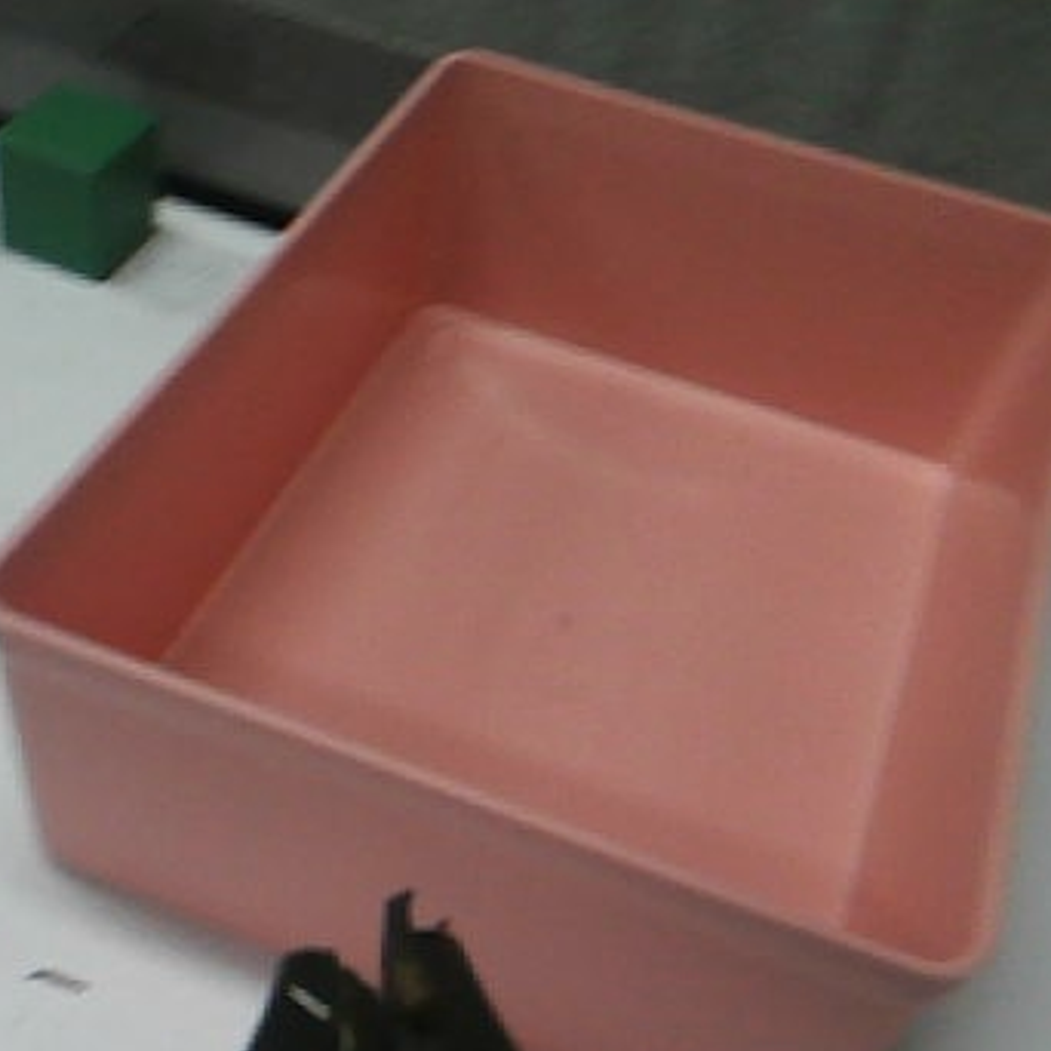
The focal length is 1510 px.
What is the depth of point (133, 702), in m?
0.347
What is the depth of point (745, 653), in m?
0.500
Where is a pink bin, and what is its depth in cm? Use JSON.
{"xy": [563, 563], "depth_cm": 52.1}
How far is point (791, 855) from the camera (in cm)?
44.6
